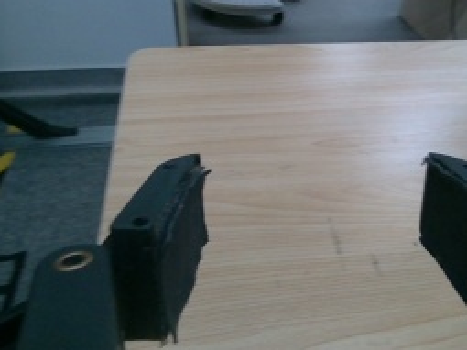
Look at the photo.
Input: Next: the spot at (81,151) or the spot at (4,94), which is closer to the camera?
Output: the spot at (81,151)
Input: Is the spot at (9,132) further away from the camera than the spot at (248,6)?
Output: no
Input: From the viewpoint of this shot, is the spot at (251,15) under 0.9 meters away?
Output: no
